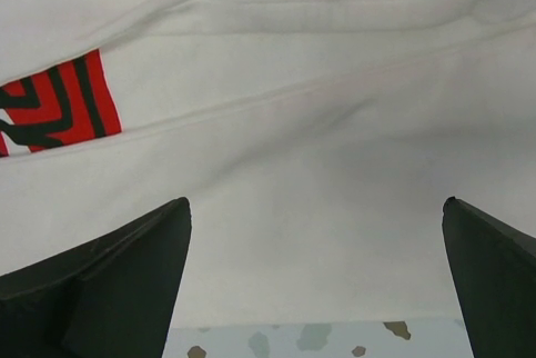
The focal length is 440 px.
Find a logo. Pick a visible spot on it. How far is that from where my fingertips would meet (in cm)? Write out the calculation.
Where the fingertips would meet: pixel (315, 209), depth ≈ 14.9 cm
Logo: pixel (33, 110), depth ≈ 23.7 cm
Forward = object depth - fingertip depth = 23.7 - 14.9 = 8.8 cm
Right of the fingertips ≈ -15.5 cm
Down from the fingertips ≈ -4.3 cm
Distance = √(forward² + right² + down²) = √(8.8² + (-15.5)² + (-4.3)²) = 18.3 cm
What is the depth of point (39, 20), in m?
0.22
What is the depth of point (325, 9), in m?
0.19
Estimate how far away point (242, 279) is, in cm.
24.1
